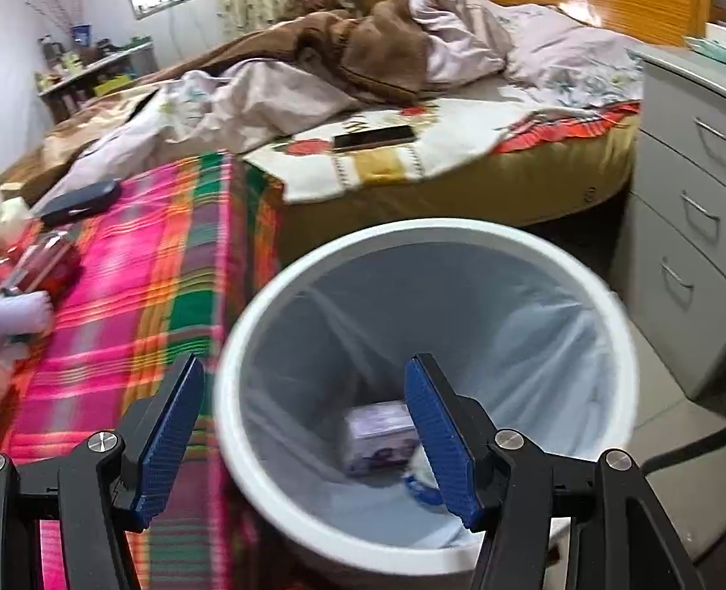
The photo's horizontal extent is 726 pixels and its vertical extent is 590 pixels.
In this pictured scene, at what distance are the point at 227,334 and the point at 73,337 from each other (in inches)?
5.45

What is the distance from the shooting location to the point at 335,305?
0.997ft

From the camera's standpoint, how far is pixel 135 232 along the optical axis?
374mm

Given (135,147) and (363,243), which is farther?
(135,147)

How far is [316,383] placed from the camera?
0.31 m

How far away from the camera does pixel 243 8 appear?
1985mm

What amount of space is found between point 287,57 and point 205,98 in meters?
0.21

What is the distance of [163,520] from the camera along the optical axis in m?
0.16

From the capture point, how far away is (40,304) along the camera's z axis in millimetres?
248

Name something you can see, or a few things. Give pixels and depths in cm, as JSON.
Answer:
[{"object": "purple carton", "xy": [378, 436], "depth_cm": 29.1}]

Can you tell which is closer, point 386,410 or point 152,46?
point 386,410

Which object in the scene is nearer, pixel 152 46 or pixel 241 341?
pixel 241 341

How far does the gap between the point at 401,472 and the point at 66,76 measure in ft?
9.08

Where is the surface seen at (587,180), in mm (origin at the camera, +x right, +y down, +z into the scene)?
(446, -207, 675)

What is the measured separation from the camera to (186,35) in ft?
6.78

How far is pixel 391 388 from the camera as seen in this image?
0.36 meters

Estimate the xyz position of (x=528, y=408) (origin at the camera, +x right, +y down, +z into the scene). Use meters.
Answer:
(0.125, 0.085, 0.274)

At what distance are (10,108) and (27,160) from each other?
1266mm
